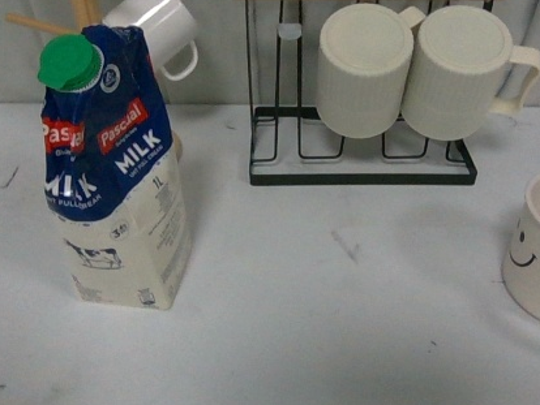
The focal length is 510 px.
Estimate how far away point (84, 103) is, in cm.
28.8
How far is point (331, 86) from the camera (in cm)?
42.5
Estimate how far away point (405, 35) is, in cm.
41.4
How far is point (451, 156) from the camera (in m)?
0.534
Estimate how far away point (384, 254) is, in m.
0.447
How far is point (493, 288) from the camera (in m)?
0.427
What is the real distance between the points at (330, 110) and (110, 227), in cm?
21.3
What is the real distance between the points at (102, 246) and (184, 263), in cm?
9.8
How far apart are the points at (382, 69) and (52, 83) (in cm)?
24.3
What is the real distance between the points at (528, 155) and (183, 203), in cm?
36.8
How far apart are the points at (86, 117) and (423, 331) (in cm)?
29.6
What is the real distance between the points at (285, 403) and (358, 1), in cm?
36.8
